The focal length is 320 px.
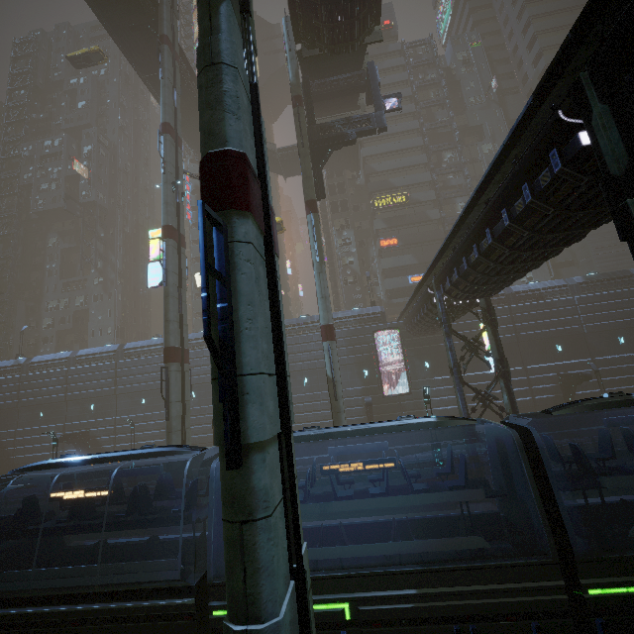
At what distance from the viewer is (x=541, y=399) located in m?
29.2

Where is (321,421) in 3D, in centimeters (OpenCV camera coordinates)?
(44, 1034, 3136)

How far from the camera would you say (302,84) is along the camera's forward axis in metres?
25.9

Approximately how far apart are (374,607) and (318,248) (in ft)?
59.9

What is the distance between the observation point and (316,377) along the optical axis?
32.4 metres

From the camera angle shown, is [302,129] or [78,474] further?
[78,474]

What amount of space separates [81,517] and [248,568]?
26.0 feet

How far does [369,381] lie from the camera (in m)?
31.7

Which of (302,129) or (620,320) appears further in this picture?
(620,320)

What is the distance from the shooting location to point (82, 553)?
10.6m

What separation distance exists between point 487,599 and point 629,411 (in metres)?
32.5

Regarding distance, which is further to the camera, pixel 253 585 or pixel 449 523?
pixel 449 523

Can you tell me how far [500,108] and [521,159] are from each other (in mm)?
55093

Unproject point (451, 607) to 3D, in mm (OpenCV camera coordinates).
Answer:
(2934, 6356, 6930)

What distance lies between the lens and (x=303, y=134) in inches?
925

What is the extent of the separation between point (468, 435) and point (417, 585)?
38.8 feet

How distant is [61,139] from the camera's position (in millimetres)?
58094

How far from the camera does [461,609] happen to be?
6.90m

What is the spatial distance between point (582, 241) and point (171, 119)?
5136 centimetres

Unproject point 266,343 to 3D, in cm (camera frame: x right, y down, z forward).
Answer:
(-78, 41, 496)

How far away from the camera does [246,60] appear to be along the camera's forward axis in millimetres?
6855

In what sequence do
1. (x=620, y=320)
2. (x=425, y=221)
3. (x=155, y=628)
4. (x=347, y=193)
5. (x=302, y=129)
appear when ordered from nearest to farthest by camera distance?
(x=155, y=628) → (x=302, y=129) → (x=620, y=320) → (x=425, y=221) → (x=347, y=193)

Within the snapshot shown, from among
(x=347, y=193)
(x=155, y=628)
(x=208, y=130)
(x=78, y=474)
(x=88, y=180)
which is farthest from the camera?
(x=88, y=180)
